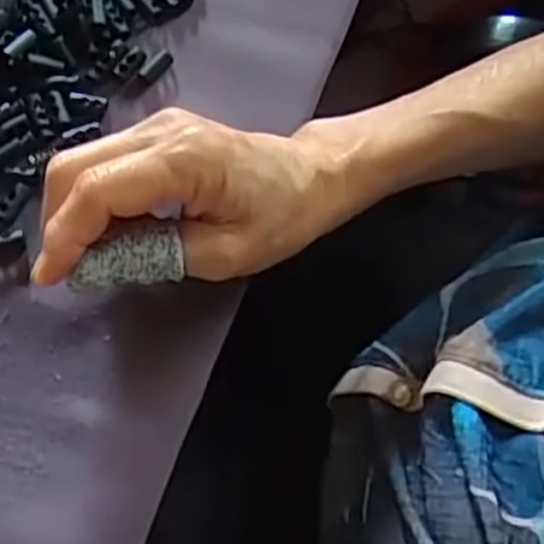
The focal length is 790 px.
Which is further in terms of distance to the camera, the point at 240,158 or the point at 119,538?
the point at 119,538

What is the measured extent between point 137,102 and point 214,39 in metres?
0.052

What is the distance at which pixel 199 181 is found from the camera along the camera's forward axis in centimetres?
28.0

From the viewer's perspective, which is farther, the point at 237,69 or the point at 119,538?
the point at 237,69

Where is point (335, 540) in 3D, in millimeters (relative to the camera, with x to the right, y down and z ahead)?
(28, 121, 387)

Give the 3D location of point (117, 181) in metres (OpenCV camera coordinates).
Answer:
(-0.054, -0.032, 0.272)

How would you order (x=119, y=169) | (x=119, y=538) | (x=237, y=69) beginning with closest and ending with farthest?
(x=119, y=169), (x=119, y=538), (x=237, y=69)

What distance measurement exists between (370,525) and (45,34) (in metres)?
0.264

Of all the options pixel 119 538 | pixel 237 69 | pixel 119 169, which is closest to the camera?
pixel 119 169

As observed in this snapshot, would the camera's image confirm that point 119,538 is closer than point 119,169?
No

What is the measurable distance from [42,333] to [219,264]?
0.093 meters

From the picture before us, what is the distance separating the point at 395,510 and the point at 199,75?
0.213m

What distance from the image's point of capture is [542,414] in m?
0.309

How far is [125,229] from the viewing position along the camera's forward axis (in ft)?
0.953

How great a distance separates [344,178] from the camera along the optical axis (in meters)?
0.323

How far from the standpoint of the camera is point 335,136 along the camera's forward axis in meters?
0.339

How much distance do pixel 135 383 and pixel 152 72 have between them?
145mm

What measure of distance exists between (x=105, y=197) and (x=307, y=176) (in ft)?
0.274

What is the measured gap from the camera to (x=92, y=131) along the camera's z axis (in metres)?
0.358

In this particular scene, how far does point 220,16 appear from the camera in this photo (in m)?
0.387

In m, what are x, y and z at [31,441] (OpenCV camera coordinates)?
(-0.098, 0.067, 0.328)

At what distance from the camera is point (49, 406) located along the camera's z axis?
332 mm

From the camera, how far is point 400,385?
36.0cm
